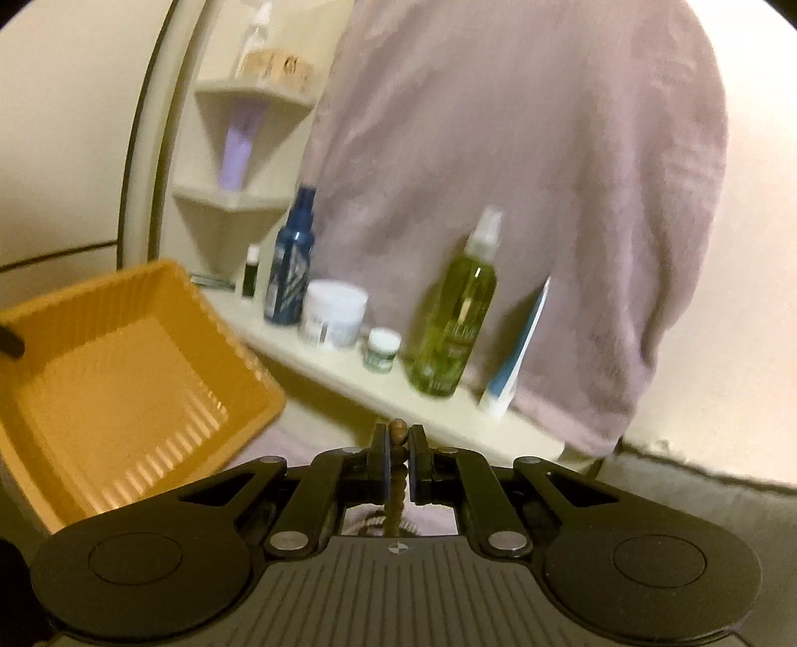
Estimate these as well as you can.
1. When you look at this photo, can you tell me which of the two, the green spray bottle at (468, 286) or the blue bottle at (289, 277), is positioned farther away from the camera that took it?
Comparing how far the green spray bottle at (468, 286) and the blue bottle at (289, 277) are from the camera, the farther is the blue bottle.
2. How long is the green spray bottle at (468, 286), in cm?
A ruler laid along the green spray bottle at (468, 286) would read about 18.2 cm.
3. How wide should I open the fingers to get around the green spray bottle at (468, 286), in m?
A grasp on the green spray bottle at (468, 286) requires a jaw opening of about 0.045 m.
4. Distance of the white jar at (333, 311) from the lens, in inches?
The z-distance from the camera to the white jar at (333, 311) is 14.0 in.
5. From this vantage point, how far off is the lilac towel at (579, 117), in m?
Along the camera's viewing axis, the lilac towel at (579, 117) is 0.260 m out.
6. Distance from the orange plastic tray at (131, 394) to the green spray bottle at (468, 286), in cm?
From the green spray bottle at (468, 286) to the orange plastic tray at (131, 394) it is 34.4 cm.
